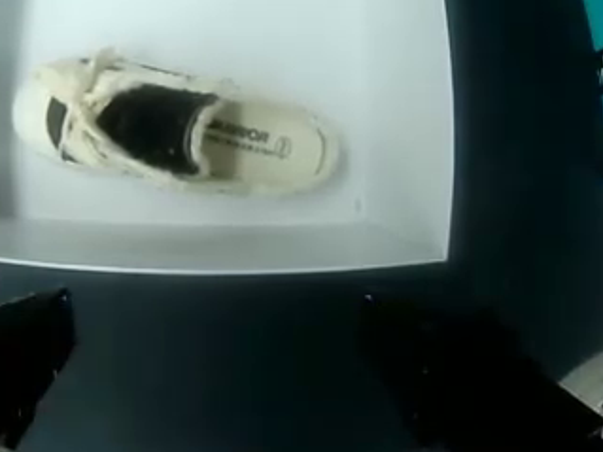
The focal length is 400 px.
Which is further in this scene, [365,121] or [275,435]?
[275,435]

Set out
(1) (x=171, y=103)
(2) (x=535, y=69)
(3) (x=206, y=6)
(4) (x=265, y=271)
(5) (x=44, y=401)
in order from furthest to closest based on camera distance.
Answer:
(2) (x=535, y=69) → (5) (x=44, y=401) → (3) (x=206, y=6) → (1) (x=171, y=103) → (4) (x=265, y=271)

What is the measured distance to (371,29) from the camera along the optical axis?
0.318 m

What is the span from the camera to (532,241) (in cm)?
42.6

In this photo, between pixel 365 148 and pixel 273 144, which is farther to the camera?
pixel 365 148

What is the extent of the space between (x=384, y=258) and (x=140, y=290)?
0.219 meters

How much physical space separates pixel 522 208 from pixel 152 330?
0.413 m

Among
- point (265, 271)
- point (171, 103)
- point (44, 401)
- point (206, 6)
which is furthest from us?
point (44, 401)

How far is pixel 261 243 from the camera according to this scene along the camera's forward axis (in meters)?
0.286

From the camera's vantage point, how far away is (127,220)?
0.323 metres

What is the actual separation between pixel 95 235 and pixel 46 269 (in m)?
0.100

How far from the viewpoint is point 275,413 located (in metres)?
0.390

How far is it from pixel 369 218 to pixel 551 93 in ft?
0.959

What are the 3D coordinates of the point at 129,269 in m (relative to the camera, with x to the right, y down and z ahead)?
(-0.090, 0.025, 0.198)

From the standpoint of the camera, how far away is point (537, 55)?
1.290ft

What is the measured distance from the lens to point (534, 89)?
15.64 inches

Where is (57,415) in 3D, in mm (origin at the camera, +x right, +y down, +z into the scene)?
(-247, 223, 345)

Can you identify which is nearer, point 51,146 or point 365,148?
point 51,146

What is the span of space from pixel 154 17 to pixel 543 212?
1.561 feet

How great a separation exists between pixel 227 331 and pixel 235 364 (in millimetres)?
37

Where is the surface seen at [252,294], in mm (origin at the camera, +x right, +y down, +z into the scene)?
(-43, 62, 360)

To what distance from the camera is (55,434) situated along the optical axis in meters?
0.348

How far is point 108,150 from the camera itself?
0.232 metres
